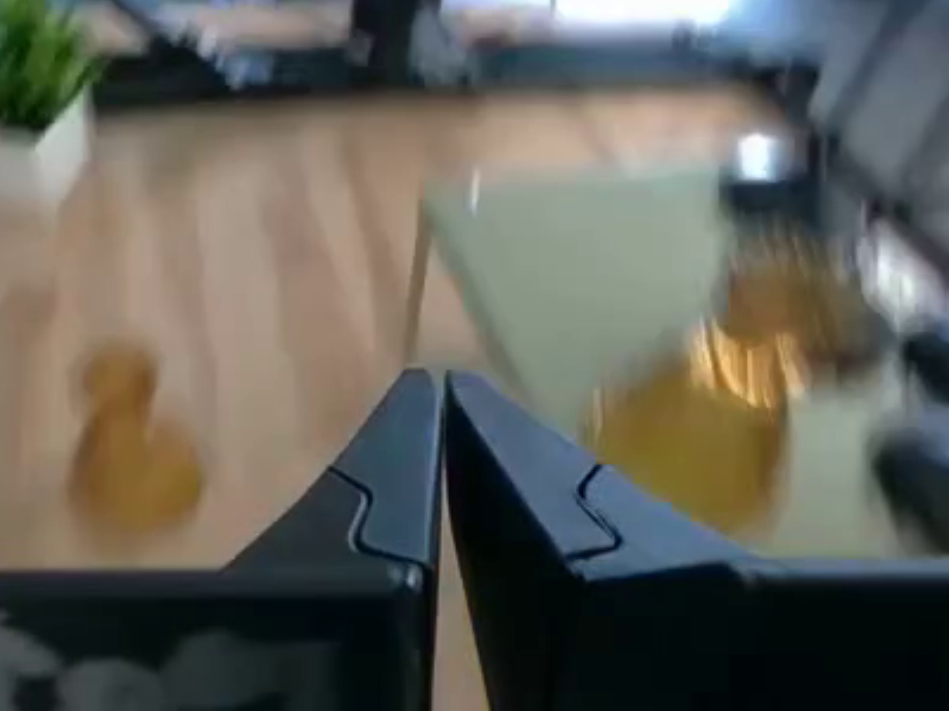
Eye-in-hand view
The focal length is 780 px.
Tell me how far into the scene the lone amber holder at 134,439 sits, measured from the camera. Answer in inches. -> 14.3 inches.
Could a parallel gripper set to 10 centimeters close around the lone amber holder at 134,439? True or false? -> True.
